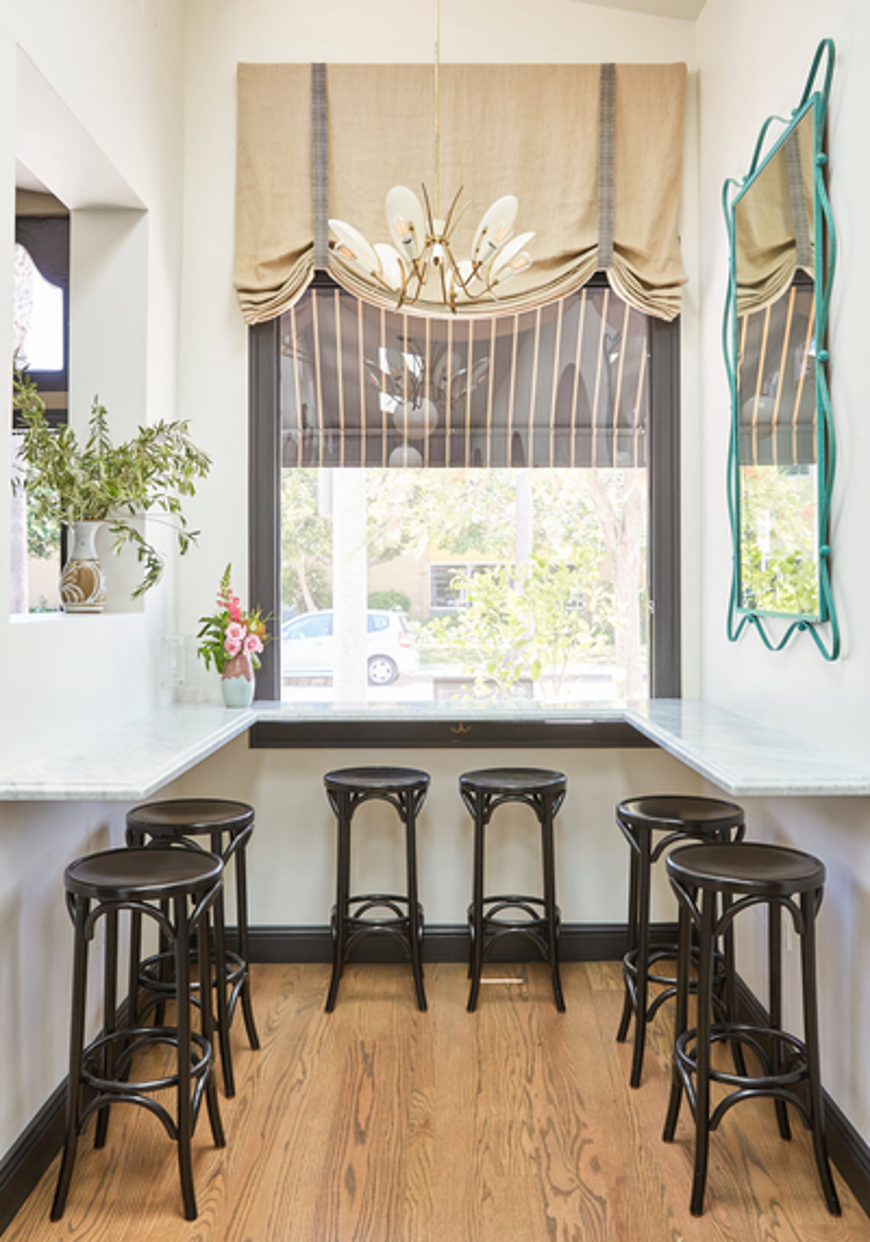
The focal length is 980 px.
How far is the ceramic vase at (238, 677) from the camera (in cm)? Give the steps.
Edge pixels: (239, 653), (242, 708)
Physical size ≈ 18.4 cm
Size in pixels = √((242 - 239)² + (708 - 653)²) = 55 px
Distance from the camera = focal length × physical size / size in pixels = 980 × 18.4 / 55 = 327.9 cm
